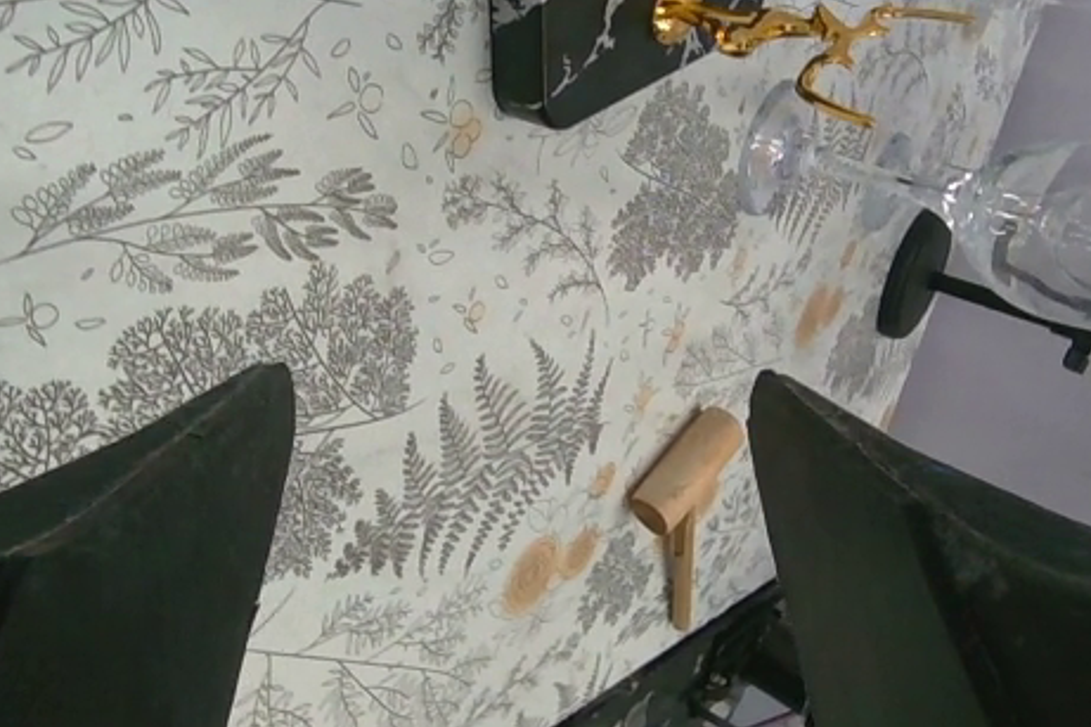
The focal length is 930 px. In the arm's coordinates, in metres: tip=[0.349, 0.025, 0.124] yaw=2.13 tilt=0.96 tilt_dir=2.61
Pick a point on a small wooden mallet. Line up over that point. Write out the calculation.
Small wooden mallet: pixel (678, 486)
Spot straight below the gripper: (151, 220)
Gap right in the picture ~ 0.236 m
Gap up in the picture ~ -0.224 m
Picture right, in the arm's axes = (cos(yaw), sin(yaw)) = (cos(2.13), sin(2.13)) = (-0.531, 0.848)
Picture up, in the arm's axes = (-sin(yaw), cos(yaw)) = (-0.848, -0.531)
Move = gap right * picture right + gap up * picture up = 0.236 * (-0.531, 0.848) + (-0.224) * (-0.848, -0.531) = (0.065, 0.319) m
Goal = tip + move = (0.349, 0.025) + (0.065, 0.319) = (0.414, 0.344) m
Length of the move = sqrt(0.065**2 + 0.319**2) = 0.326 m
Lined up to begin with (within 0.02 m)? 0.326 >= 0.02, so no
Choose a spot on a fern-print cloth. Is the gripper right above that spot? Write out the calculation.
Fern-print cloth: pixel (147, 129)
Spot straight below the gripper: (151, 220)
Gap right in the picture ~ 0.002 m
Gap up in the picture ~ 0.021 m
Picture right, in the arm's axes = (cos(yaw), sin(yaw)) = (cos(2.13), sin(2.13)) = (-0.531, 0.848)
Picture up, in the arm's axes = (-sin(yaw), cos(yaw)) = (-0.848, -0.531)
Move = gap right * picture right + gap up * picture up = 0.002 * (-0.531, 0.848) + 0.021 * (-0.848, -0.531) = (-0.019, -0.009) m
Goal = tip + move = (0.349, 0.025) + (-0.019, -0.009) = (0.330, 0.016) m
Length of the move = sqrt((-0.019)**2 + (-0.009)**2) = 0.021 m
Lined up (within 0.02 m)? 0.021 >= 0.02, so no
